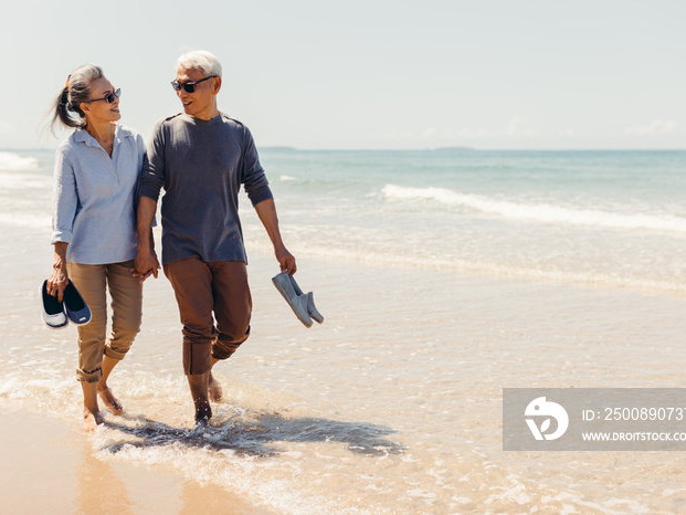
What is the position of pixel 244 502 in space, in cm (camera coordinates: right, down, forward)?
(-44, 110, 317)

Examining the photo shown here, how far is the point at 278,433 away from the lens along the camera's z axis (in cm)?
399

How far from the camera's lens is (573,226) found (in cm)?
1521

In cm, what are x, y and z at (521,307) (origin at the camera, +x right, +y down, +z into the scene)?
(180, 50, 714)

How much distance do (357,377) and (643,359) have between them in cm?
220

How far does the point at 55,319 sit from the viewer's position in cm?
372

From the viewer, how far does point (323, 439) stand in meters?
3.90

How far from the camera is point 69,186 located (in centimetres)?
377

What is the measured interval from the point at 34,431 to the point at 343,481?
186 cm

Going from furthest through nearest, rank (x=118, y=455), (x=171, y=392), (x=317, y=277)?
(x=317, y=277), (x=171, y=392), (x=118, y=455)

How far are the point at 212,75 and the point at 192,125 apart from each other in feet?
0.93

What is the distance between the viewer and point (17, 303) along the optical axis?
23.3 feet

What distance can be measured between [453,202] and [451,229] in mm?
8530

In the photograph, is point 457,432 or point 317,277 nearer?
point 457,432

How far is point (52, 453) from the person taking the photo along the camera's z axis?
3701 mm

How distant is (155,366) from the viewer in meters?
5.24

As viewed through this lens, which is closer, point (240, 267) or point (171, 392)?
point (240, 267)

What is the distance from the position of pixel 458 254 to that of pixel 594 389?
19.4ft

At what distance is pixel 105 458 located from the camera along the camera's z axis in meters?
3.65

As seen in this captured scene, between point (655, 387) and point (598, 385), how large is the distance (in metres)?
0.37

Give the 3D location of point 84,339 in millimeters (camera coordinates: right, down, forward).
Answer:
(-1460, 465, 3962)

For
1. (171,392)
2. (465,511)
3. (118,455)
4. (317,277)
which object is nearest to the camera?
(465,511)

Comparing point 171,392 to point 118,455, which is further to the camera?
point 171,392
